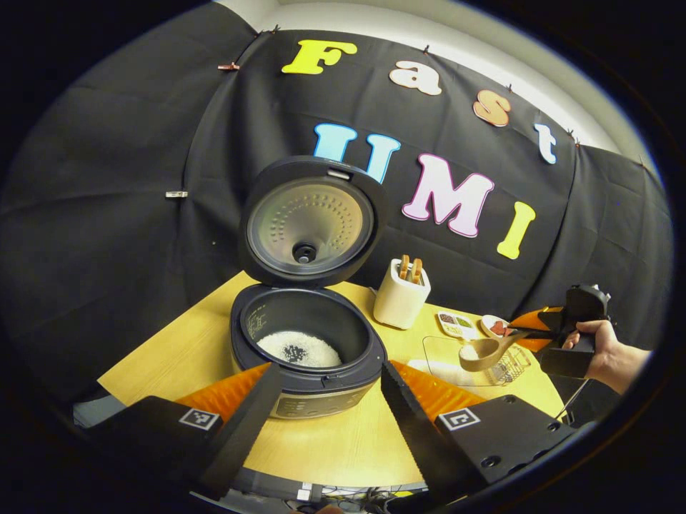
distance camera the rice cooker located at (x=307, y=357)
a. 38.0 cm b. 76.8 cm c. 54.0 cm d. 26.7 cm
a.
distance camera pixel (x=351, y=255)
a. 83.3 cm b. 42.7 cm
b.
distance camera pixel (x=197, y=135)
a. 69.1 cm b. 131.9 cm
a.
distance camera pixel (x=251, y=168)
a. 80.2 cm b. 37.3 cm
a.
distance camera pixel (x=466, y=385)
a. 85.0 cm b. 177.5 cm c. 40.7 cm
c.
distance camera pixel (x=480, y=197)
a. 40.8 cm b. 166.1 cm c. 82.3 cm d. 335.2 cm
c.
